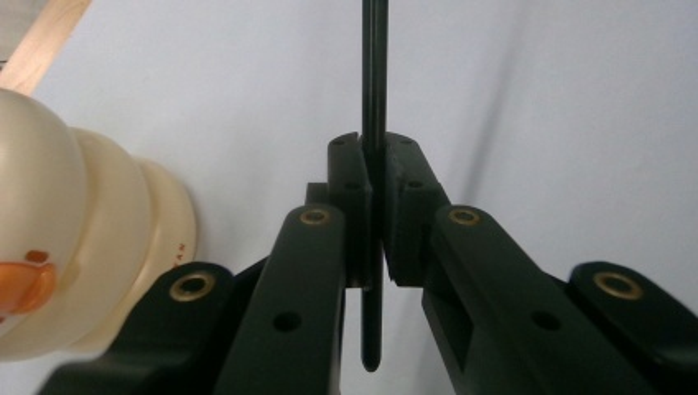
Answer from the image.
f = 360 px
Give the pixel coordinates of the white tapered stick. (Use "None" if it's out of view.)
None
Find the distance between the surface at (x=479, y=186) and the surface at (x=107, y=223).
Roughly 0.159 m
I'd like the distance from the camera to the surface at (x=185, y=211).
Roughly 0.186 m
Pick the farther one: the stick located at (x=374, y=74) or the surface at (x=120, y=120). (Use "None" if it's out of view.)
The surface at (x=120, y=120)
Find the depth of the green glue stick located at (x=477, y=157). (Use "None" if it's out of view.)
None
